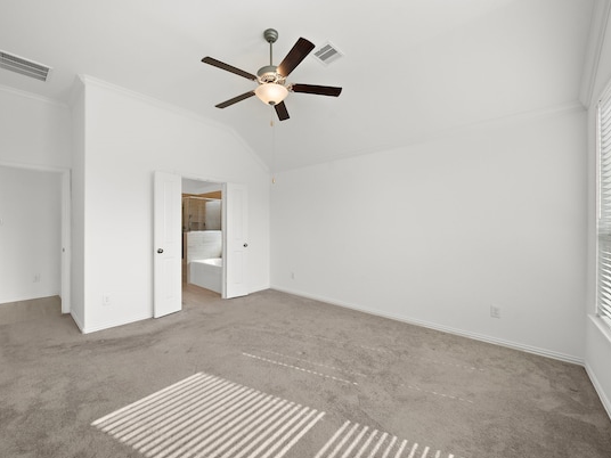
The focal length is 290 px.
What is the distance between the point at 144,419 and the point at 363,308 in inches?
127

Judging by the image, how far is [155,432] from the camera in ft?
5.66

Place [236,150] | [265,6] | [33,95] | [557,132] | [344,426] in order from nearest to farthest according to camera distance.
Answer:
[344,426] → [265,6] → [557,132] → [33,95] → [236,150]

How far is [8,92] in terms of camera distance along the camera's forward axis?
130 inches

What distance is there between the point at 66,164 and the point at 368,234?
4.39 m

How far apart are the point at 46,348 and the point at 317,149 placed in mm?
4227

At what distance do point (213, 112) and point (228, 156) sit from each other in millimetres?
803

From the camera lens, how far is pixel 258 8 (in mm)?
2321

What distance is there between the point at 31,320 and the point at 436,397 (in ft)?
15.4

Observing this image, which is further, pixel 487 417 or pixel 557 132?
pixel 557 132

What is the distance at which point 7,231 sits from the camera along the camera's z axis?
4.31 meters

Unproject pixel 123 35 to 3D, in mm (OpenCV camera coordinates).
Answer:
(-1726, -1832, 2597)

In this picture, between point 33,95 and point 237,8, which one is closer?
point 237,8

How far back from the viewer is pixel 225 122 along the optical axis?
4.67 meters

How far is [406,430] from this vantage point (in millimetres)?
1872

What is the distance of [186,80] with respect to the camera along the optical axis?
3424 mm

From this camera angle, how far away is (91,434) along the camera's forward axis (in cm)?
168

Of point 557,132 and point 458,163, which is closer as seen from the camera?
point 557,132

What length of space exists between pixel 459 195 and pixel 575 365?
1.91 meters

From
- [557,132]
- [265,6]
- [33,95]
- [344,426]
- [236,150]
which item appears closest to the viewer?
[344,426]

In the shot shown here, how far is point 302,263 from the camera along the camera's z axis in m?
5.25

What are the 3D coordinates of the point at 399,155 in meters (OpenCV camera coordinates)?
(1.28, -1.02, 4.04)

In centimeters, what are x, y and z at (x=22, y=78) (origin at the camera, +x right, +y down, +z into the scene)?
(-329, -176, 312)
